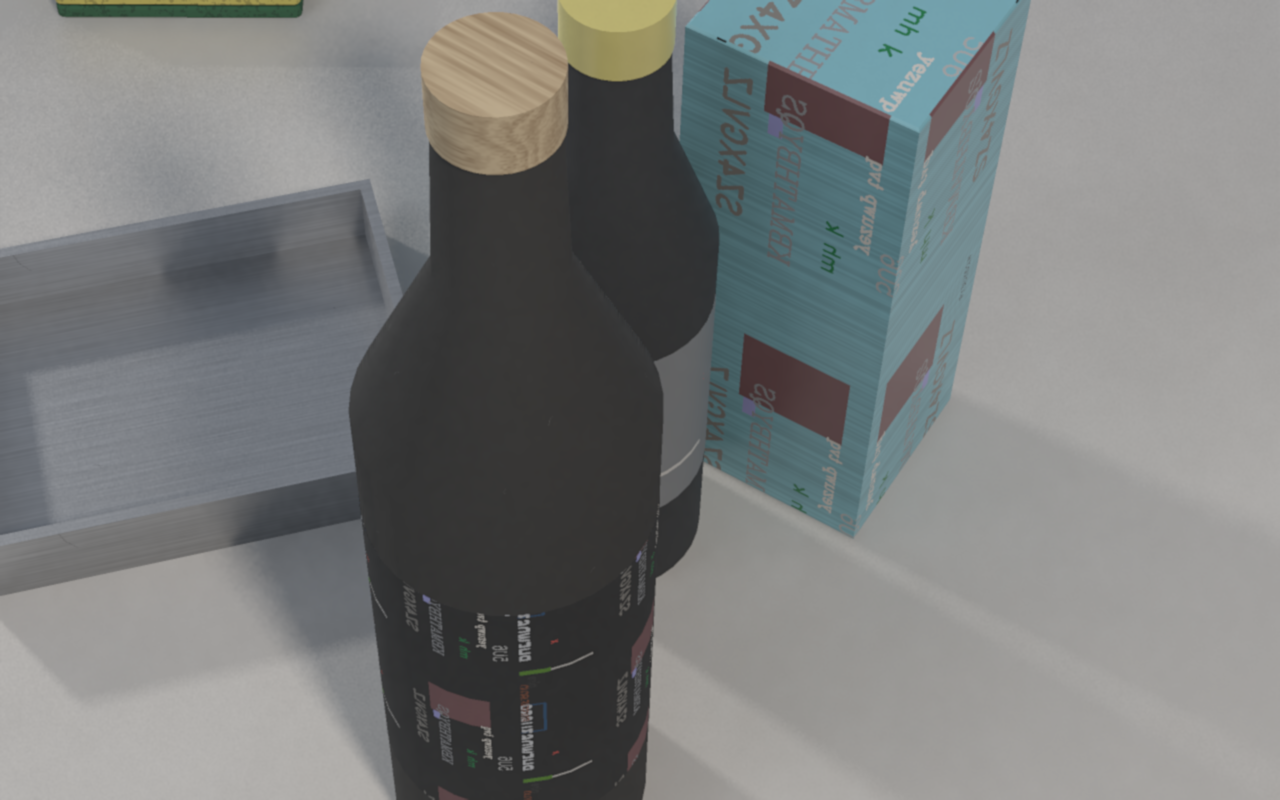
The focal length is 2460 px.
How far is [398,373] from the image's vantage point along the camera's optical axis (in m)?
0.56

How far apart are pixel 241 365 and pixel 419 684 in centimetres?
22.0

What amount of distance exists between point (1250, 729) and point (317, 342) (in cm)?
33.0

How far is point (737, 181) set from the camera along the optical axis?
2.290 ft

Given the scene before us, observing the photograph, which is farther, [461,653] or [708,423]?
[708,423]

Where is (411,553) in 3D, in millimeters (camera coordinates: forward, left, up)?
(590, 55, -37)

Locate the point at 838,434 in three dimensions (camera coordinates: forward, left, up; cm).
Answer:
(75.8, -6.1, -1.1)

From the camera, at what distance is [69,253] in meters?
0.83

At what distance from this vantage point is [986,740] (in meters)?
0.75

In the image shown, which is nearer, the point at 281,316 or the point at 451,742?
the point at 451,742

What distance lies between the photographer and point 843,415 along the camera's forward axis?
749 millimetres

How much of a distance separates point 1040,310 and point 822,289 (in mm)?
167

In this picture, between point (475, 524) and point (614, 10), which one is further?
point (614, 10)

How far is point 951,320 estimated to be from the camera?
0.78 m

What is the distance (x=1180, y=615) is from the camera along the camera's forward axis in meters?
0.78

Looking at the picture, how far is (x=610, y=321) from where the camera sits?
22.41 inches
